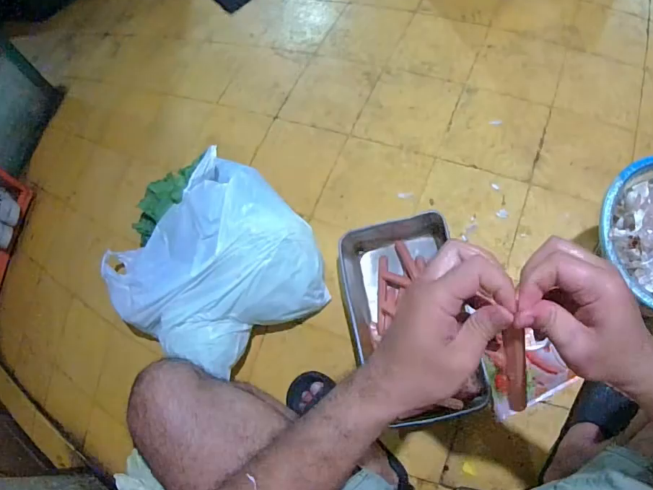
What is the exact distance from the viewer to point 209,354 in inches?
29.73

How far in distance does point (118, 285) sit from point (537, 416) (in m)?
0.829

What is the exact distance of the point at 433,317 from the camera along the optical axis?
288 mm

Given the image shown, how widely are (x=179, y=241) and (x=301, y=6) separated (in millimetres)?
739

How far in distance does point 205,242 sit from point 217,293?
9.9 centimetres

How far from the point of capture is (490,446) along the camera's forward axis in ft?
2.214

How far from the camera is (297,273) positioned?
2.492ft

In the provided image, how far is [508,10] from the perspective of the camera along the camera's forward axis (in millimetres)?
939

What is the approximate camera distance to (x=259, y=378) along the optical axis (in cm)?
82.3

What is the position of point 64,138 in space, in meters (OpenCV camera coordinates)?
(-0.865, -0.307, 1.222)

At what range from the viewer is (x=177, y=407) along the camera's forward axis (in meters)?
0.376

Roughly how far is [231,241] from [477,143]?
515mm

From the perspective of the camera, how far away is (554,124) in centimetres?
81.3

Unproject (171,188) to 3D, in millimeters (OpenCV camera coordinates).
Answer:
(-329, -110, 890)

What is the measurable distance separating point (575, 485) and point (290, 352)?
0.549 meters

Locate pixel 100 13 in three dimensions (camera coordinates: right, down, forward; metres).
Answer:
(-0.979, -0.855, 1.447)

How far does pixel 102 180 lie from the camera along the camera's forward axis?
1.104m
